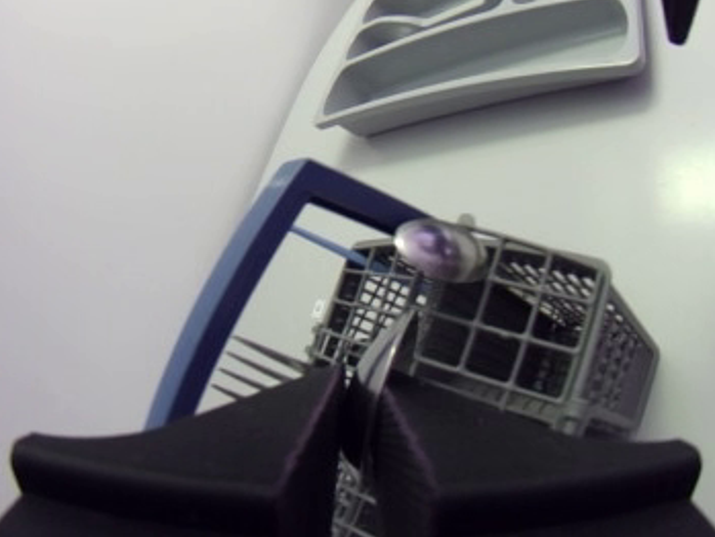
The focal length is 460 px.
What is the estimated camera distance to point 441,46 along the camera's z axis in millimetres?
423

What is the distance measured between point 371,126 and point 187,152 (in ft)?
1.046

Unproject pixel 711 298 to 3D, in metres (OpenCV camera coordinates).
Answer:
(0.198, 0.019, 0.204)

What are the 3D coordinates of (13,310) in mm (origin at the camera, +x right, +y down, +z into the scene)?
(-458, 60, 495)

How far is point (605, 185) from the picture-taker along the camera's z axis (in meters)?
0.282

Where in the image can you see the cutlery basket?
(541, 328)

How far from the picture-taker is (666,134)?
0.255 meters

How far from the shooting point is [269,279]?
55.6 centimetres

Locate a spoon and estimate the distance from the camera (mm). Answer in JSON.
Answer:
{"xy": [435, 242], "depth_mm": 157}

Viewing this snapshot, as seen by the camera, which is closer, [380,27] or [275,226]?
[275,226]

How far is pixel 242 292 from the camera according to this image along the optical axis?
0.137 meters

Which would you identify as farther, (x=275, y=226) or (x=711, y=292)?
(x=711, y=292)

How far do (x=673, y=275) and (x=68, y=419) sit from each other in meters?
0.701

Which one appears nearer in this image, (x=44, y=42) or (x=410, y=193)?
(x=410, y=193)

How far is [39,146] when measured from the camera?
0.511 m

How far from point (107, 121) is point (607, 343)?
65.7 cm

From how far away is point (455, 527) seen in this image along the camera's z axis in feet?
0.124

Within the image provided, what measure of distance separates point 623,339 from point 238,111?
0.675 metres

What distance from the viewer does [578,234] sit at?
28.6 cm

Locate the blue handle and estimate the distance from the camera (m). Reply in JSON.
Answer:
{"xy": [257, 244], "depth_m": 0.139}
